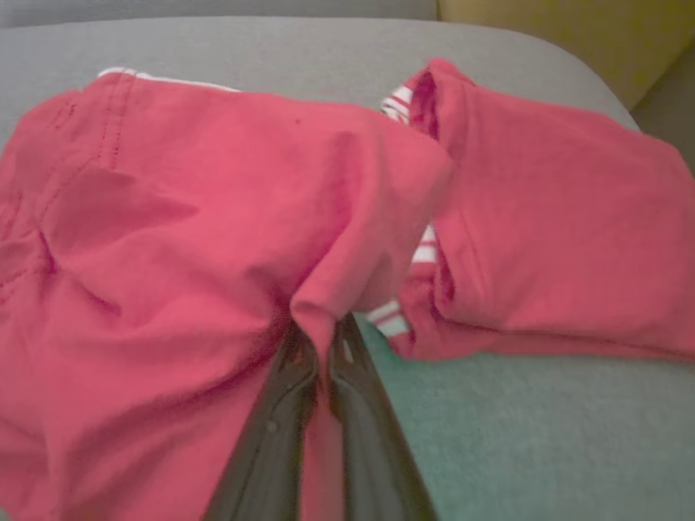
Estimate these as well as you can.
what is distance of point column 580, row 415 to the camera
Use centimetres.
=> 16.9 cm
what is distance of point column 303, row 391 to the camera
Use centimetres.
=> 7.1 cm
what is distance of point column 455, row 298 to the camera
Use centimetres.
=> 15.2 cm
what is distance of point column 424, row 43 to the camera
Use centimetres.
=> 32.8 cm
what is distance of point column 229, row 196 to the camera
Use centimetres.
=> 11.2 cm
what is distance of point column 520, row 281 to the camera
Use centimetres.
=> 16.9 cm
